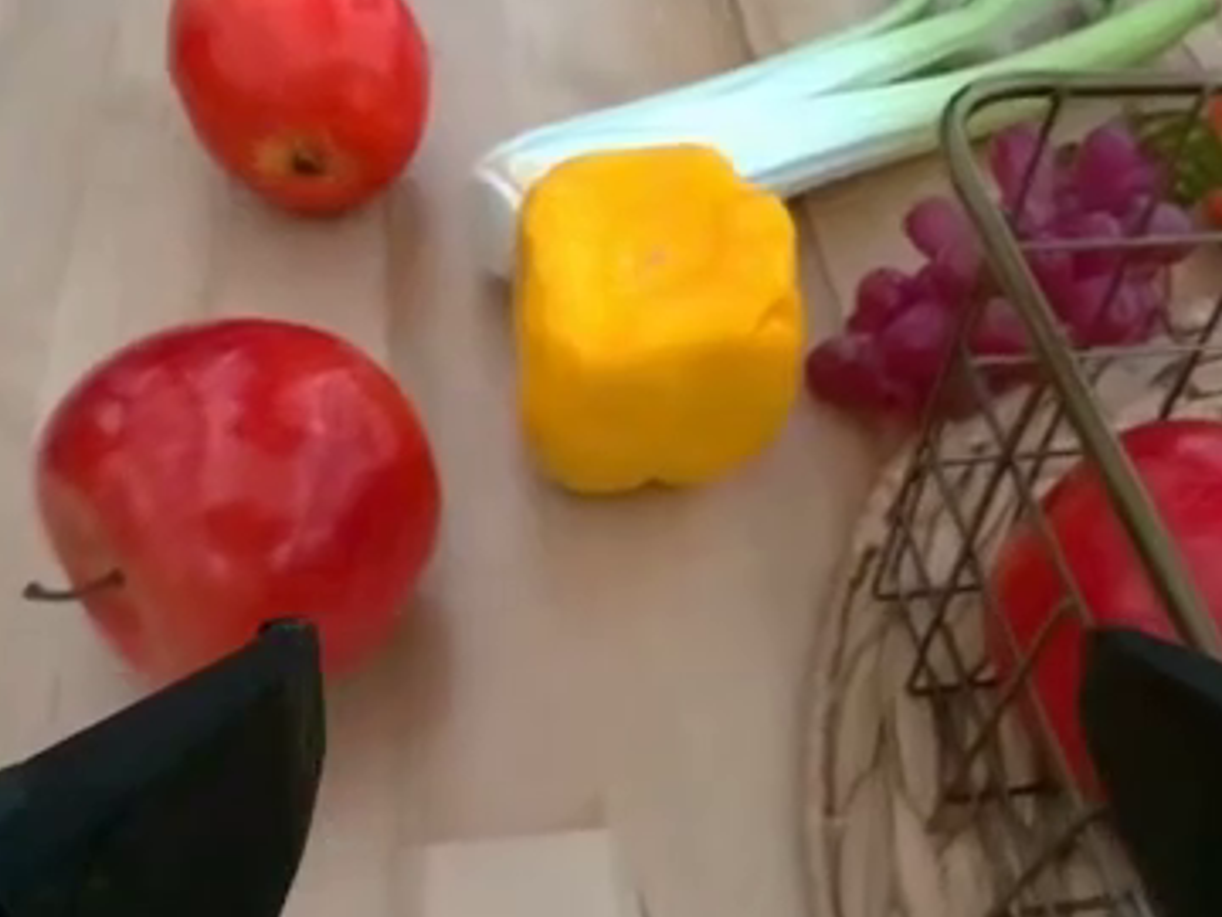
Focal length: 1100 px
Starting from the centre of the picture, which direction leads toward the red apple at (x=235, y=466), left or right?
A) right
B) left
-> B)
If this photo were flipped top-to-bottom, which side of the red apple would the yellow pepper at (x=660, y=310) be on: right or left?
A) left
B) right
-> B)
